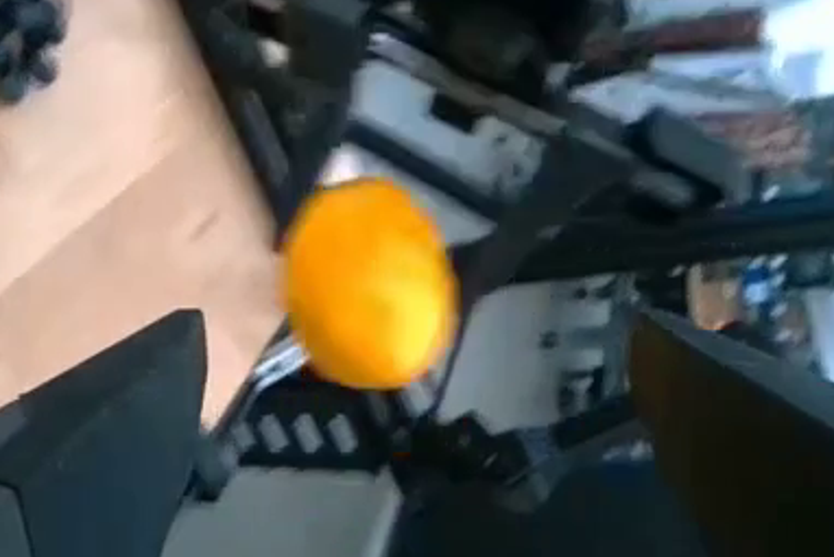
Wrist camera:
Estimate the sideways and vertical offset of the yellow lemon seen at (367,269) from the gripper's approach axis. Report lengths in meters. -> Left 0.004 m and down 0.029 m.
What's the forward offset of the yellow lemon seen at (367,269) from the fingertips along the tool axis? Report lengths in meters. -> 0.096 m.
